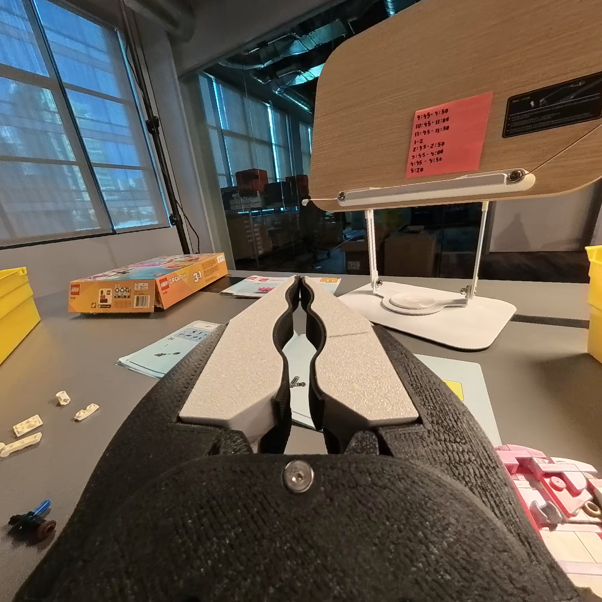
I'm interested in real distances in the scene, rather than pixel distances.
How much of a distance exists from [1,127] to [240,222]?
7.619ft

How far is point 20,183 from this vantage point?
2.17m

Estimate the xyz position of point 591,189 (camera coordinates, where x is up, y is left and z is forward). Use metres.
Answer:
(1.206, -3.147, 2.740)

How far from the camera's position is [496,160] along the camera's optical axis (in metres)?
0.27

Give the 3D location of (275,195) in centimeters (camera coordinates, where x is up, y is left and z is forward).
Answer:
(179.5, 44.1, 430.9)

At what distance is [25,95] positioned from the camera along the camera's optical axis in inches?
85.29

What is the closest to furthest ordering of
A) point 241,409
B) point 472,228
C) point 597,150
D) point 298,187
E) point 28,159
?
point 241,409
point 597,150
point 28,159
point 472,228
point 298,187

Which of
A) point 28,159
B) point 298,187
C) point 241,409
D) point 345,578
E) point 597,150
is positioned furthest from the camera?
point 298,187

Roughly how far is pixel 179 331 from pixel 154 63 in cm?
398.3

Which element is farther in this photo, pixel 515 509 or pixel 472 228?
pixel 472 228

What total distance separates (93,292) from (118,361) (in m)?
0.24

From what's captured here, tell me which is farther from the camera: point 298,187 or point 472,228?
point 298,187

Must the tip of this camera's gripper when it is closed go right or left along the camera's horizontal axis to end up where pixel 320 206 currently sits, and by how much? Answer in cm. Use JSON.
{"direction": "right", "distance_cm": 3.1}

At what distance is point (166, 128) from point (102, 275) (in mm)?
3545

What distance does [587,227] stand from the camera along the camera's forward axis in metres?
2.85

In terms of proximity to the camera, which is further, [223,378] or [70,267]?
[70,267]

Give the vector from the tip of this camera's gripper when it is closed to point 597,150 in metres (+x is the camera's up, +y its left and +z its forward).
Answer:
(0.118, -0.261, 0.069)

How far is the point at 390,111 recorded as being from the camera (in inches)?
12.86

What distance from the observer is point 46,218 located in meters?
2.33

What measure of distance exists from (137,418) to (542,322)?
0.41 meters

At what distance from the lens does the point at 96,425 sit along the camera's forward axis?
218mm

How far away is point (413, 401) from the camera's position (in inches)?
2.70

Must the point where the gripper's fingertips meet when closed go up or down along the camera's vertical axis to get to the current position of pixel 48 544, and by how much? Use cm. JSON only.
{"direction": "down", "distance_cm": 14.8}

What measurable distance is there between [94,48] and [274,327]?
412.4 centimetres

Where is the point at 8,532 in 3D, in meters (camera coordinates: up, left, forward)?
(-0.135, 0.170, 0.147)

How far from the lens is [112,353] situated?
33.7cm

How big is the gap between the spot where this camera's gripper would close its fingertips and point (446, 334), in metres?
0.22
